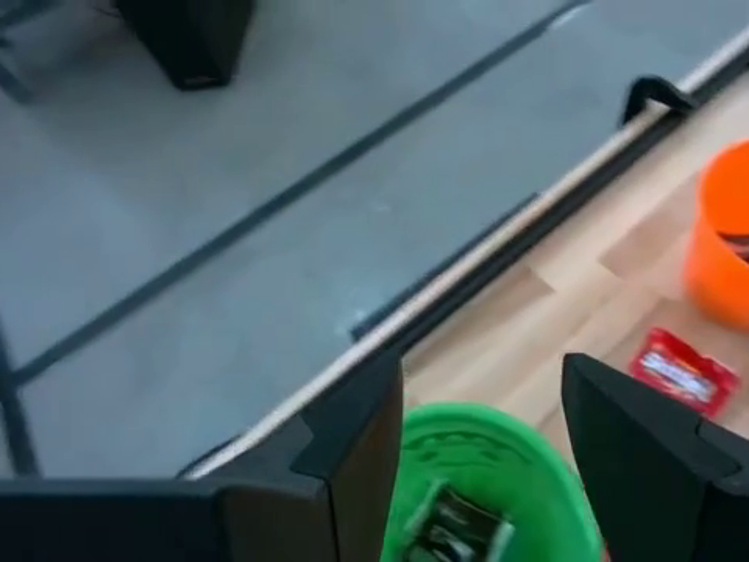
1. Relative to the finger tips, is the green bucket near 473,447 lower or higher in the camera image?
The green bucket near 473,447 is lower in the camera image.
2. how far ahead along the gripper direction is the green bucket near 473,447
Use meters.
It's 0.204 meters.
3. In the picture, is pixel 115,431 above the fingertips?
No.
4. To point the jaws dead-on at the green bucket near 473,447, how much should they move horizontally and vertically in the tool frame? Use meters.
Go 0.014 meters to the right and 0.176 meters down.
